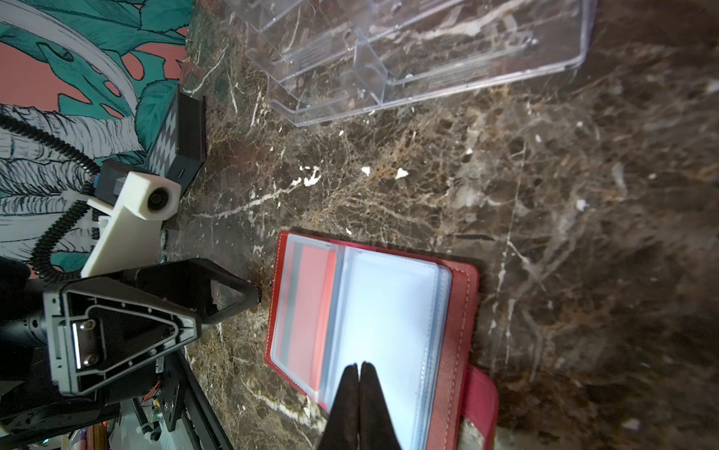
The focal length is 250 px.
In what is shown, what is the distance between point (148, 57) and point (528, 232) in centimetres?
78.7

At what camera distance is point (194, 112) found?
408mm

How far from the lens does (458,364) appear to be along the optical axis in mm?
111

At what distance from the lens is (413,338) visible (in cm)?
12.4

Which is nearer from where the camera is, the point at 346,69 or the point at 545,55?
the point at 545,55

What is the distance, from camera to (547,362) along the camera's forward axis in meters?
0.10

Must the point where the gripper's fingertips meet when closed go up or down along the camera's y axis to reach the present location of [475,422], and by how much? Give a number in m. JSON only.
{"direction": "down", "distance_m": 0.026}

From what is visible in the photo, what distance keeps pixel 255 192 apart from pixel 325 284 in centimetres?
15.3

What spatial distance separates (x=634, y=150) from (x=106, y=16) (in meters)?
0.82

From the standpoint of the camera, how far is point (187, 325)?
0.540 feet

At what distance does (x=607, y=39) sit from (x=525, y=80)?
2.6 cm

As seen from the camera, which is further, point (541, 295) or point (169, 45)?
point (169, 45)

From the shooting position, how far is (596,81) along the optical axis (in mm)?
96

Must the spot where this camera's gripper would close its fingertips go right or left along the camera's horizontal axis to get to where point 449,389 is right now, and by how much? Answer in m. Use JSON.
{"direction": "right", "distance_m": 0.042}

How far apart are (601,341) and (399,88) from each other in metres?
0.15

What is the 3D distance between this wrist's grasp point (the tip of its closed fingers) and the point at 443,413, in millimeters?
50

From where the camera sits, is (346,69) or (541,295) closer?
(541,295)

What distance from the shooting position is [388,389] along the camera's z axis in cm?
13.0

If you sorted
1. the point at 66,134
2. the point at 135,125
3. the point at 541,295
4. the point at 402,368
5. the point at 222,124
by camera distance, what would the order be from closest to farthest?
1. the point at 541,295
2. the point at 402,368
3. the point at 222,124
4. the point at 66,134
5. the point at 135,125

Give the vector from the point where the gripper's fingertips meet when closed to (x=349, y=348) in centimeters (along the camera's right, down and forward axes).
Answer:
(-0.3, 1.3, 5.5)

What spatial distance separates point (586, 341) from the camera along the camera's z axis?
0.09 meters

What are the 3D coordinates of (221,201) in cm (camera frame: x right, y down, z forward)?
(-17.7, -3.8, 32.9)

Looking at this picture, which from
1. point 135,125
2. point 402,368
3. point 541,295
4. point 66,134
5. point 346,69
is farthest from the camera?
point 135,125

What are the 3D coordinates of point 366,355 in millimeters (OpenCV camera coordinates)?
(5, 64, 141)

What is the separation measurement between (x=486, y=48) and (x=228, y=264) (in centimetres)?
29.7

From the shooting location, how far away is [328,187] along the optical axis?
19.2 cm

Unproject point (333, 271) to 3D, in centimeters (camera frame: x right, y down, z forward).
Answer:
(-1.5, 2.4, 16.2)
